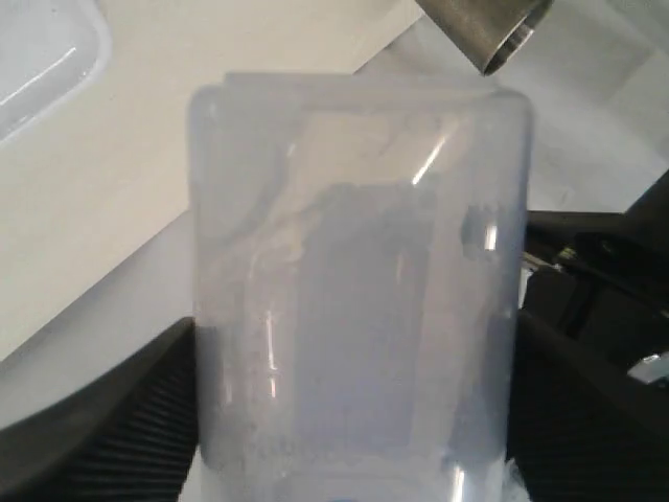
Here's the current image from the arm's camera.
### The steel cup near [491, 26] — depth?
~43.5 cm

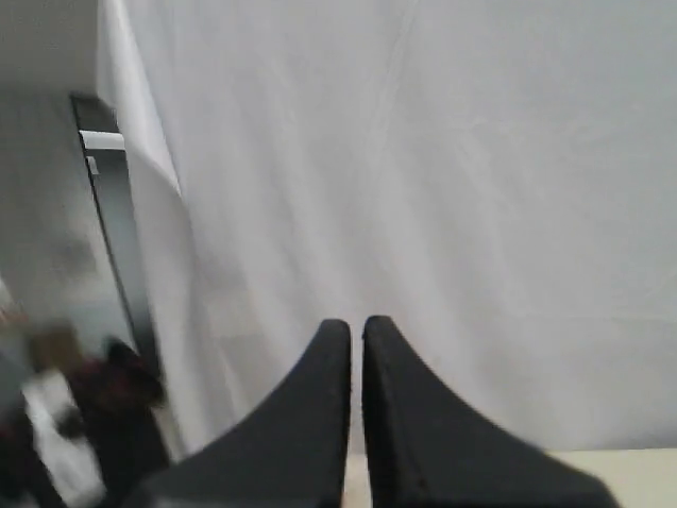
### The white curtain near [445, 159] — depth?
~73.3 cm

